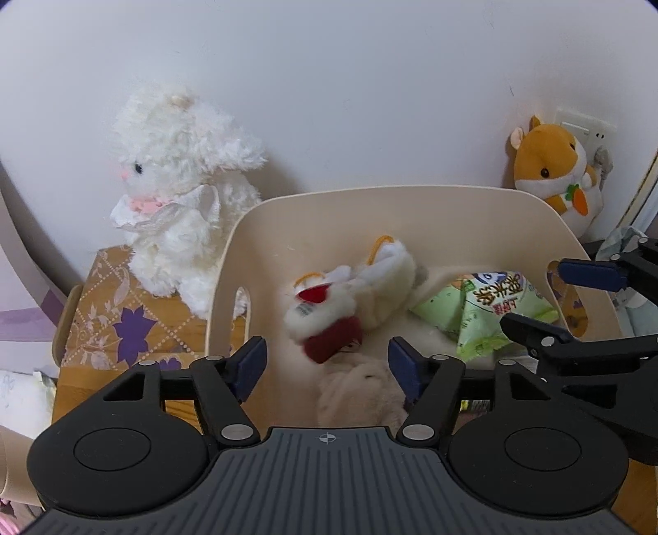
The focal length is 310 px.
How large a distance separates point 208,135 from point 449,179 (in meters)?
0.314

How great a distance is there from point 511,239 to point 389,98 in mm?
203

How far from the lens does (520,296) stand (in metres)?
0.233

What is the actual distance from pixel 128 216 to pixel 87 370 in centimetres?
20.4

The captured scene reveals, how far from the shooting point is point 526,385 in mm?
79

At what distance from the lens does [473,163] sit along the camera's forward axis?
1.215 ft

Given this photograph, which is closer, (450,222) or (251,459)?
(251,459)

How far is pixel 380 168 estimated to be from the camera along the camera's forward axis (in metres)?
0.367

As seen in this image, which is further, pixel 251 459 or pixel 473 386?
pixel 473 386

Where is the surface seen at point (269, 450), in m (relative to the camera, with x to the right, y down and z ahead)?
(-0.013, 0.036, 0.056)

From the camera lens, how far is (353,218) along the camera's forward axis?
10.71 inches

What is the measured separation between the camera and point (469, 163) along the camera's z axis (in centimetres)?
37.1

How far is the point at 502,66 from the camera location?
0.273 meters

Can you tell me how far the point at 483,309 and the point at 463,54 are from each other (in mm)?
289

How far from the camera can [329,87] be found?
27.9 cm

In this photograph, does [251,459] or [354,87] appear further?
[354,87]

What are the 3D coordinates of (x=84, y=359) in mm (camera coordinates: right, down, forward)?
(-311, 101, 276)
